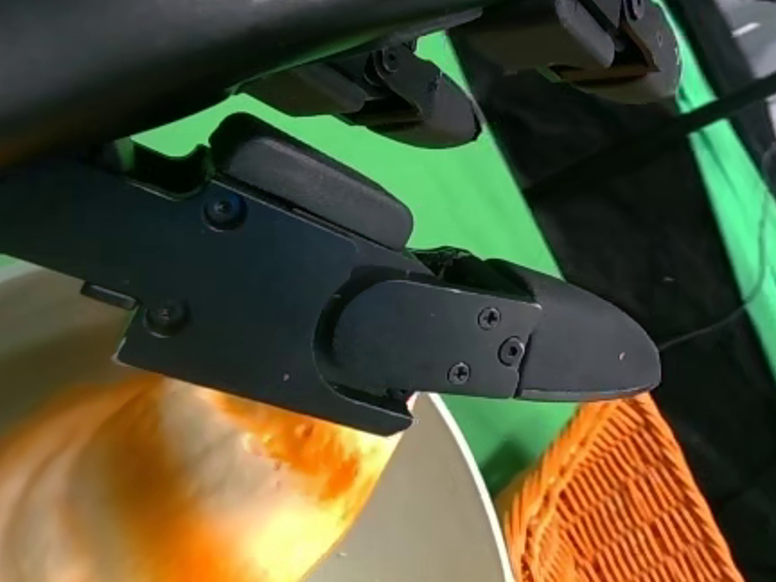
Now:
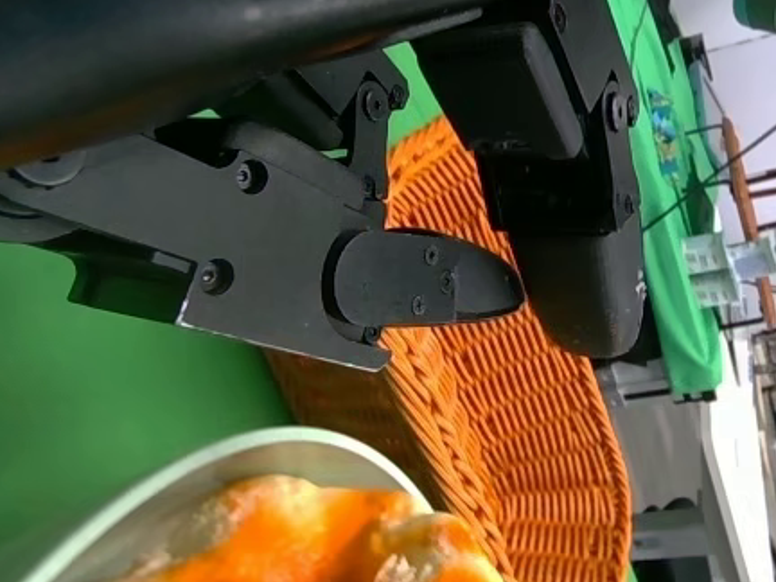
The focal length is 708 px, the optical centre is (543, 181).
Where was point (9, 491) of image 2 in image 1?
out of view
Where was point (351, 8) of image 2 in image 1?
on the gripper
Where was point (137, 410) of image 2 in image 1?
out of view
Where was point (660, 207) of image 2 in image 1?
out of view
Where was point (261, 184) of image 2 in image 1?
on the gripper
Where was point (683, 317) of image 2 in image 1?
out of view
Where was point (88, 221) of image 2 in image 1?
on the gripper
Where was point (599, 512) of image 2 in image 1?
out of view
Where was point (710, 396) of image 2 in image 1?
out of view
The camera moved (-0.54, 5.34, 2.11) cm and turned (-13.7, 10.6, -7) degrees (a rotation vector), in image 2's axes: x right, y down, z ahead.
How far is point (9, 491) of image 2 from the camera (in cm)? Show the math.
In image 1: out of view, so can't triangulate
Estimated depth: about 19.6 cm
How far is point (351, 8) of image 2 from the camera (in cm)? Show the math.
In image 1: it moves with the camera, so can't triangulate
Estimated depth: about 6.6 cm
